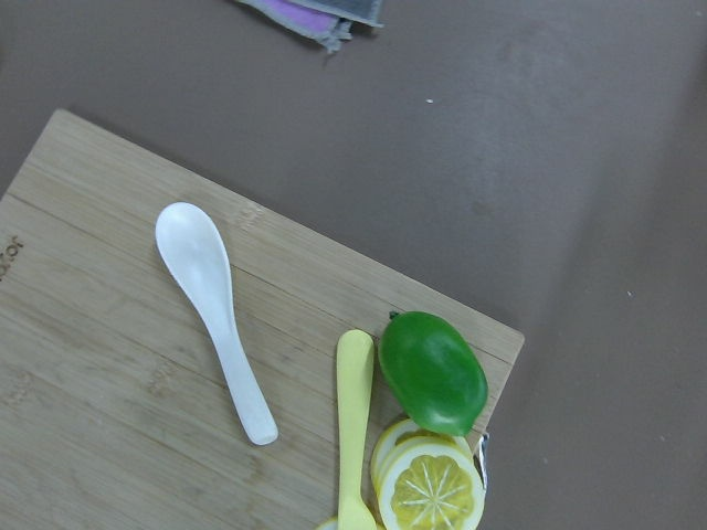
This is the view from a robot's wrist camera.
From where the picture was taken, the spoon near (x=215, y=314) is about 11.6 in away.
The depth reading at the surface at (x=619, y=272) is 13.1 in.
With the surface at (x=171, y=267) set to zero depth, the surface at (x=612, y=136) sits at 1.8 in.
